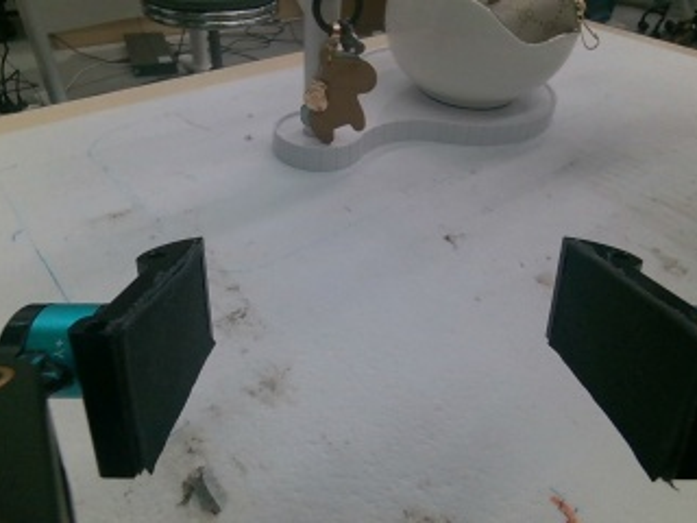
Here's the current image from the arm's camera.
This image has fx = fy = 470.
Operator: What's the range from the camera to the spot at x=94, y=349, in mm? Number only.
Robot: 67
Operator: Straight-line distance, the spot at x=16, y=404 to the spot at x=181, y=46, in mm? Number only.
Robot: 2362
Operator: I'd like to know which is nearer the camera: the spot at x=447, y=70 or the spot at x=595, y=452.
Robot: spot at x=595, y=452
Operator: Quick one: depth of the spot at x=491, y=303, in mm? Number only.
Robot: 221
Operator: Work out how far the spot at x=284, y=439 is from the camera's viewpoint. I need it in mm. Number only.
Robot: 163
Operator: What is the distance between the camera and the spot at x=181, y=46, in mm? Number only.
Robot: 2089
